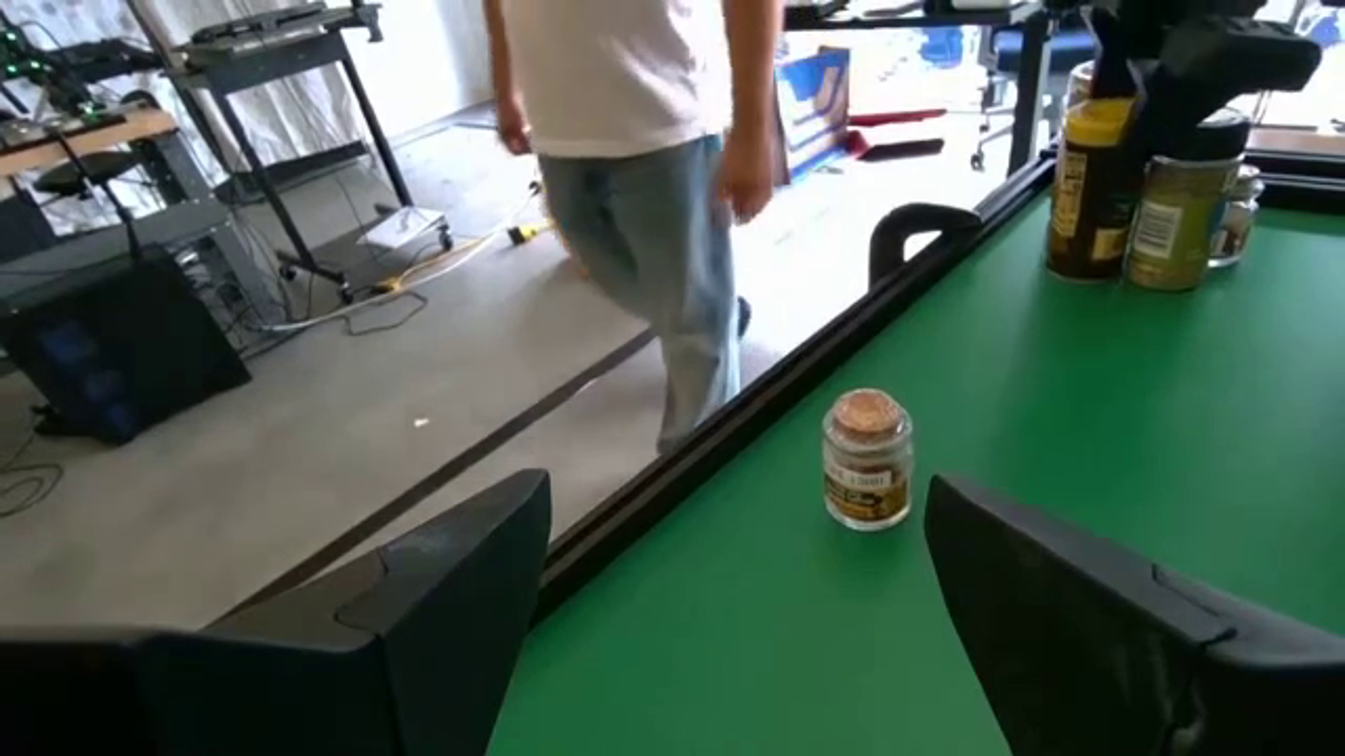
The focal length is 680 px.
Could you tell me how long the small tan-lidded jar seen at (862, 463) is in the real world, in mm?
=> 67 mm
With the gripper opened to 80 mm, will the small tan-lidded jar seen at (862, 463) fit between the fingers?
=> yes
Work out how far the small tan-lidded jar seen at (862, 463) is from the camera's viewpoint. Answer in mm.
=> 302 mm
